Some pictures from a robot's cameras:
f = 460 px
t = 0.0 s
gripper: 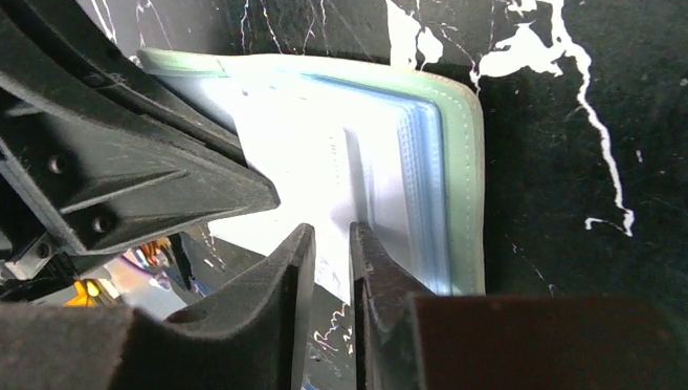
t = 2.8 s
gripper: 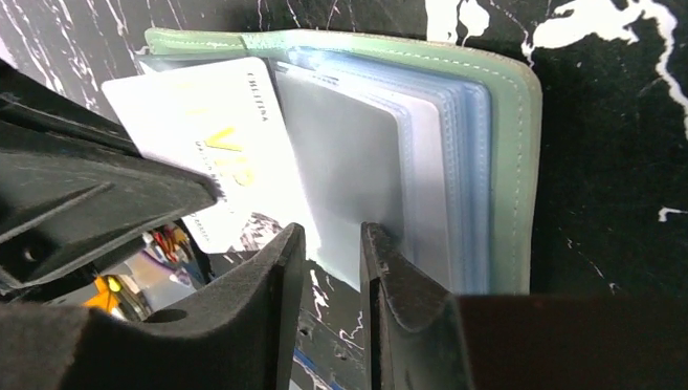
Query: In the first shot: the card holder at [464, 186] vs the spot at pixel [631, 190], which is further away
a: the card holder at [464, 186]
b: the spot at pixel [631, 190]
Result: a: the card holder at [464, 186]
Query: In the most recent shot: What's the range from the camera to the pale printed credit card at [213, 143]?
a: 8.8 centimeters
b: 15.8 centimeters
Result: b: 15.8 centimeters
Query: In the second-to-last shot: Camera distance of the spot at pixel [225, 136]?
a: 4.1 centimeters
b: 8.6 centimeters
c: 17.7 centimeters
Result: c: 17.7 centimeters
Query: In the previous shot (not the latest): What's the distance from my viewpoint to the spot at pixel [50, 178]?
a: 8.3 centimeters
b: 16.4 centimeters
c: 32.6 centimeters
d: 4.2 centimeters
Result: b: 16.4 centimeters
